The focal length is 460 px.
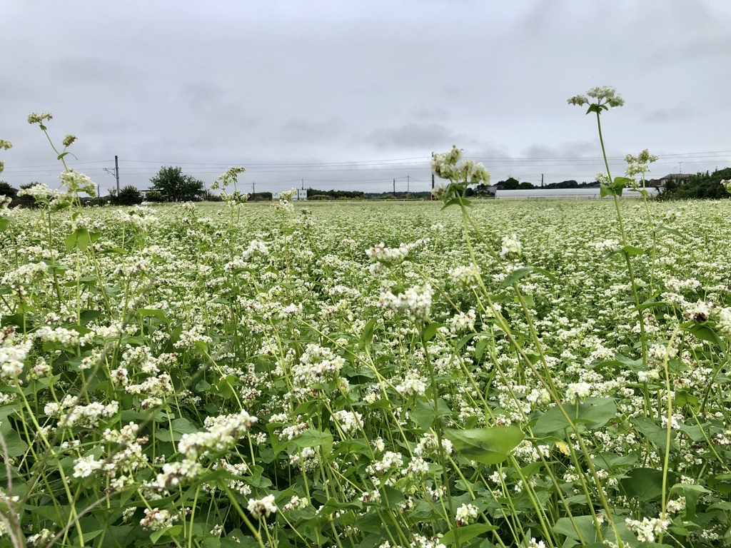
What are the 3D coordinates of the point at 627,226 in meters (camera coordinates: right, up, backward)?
(5.68, 1.03, -9.98)

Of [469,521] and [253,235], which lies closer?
[469,521]

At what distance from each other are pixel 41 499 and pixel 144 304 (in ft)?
4.41

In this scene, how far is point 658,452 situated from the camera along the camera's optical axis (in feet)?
8.25

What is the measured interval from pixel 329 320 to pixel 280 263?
149 inches

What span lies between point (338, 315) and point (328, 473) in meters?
1.08

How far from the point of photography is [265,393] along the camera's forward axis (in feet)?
10.8

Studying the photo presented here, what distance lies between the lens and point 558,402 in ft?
4.65

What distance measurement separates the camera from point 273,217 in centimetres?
1669

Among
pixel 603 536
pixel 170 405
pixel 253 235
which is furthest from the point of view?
pixel 253 235

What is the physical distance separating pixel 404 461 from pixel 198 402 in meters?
1.87

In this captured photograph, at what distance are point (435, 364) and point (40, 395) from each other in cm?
265

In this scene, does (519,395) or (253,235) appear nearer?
(519,395)

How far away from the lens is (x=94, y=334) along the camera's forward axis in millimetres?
2342

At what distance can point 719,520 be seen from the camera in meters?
2.12

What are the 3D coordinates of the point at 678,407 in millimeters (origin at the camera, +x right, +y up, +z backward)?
(1760, -748, -2586)

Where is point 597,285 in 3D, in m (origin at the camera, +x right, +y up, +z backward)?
(3.52, -0.18, -6.96)

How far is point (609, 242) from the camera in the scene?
2.31m

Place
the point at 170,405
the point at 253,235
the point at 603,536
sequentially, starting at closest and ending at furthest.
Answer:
1. the point at 603,536
2. the point at 170,405
3. the point at 253,235

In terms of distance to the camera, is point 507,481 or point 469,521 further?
point 507,481

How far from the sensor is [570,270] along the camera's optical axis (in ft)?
24.4

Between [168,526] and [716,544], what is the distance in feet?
7.86

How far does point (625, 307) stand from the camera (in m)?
5.45
